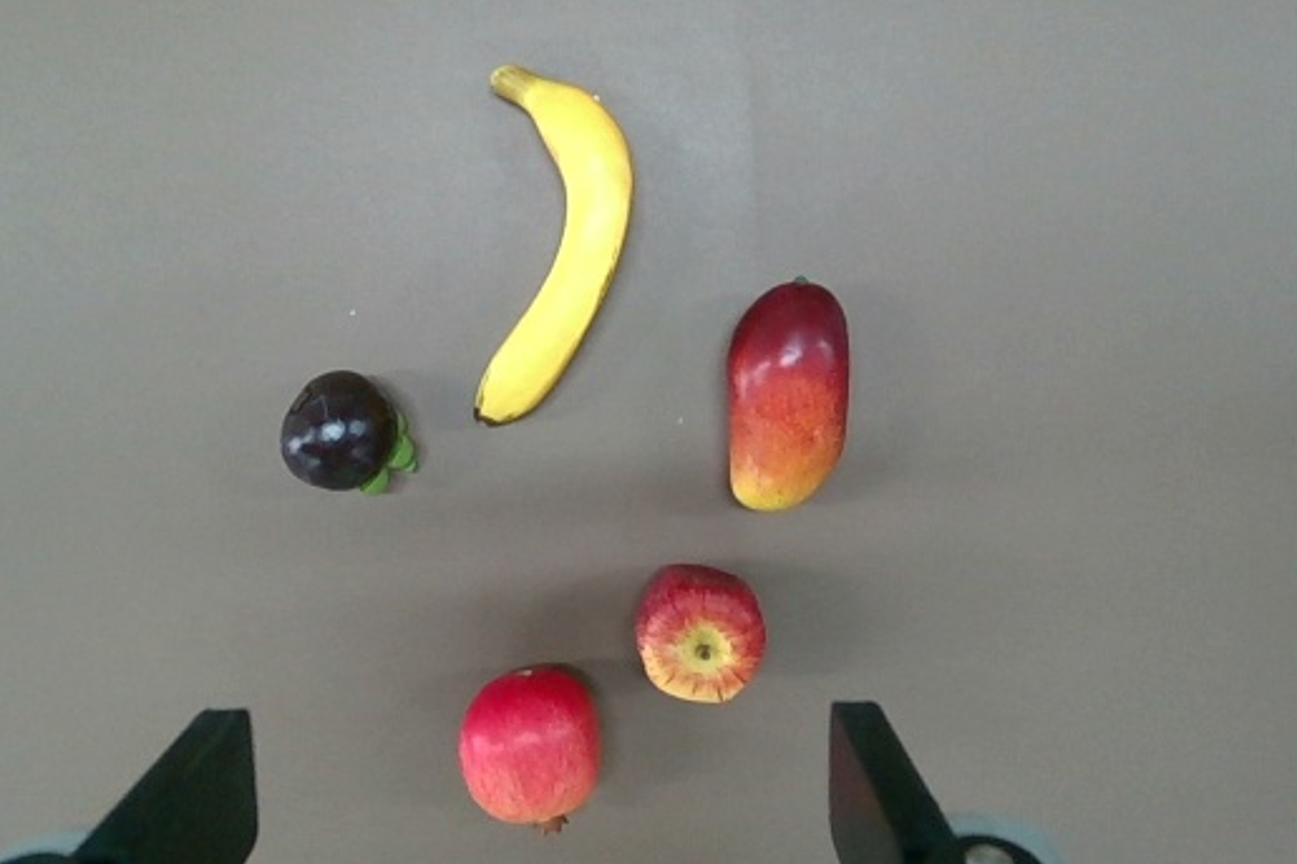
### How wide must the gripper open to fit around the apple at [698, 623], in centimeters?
approx. 6.6 centimeters

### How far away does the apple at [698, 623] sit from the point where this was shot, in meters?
approx. 0.494 meters

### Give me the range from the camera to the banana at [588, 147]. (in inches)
approx. 19.8 inches

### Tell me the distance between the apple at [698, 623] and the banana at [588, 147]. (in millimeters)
approx. 249 millimeters

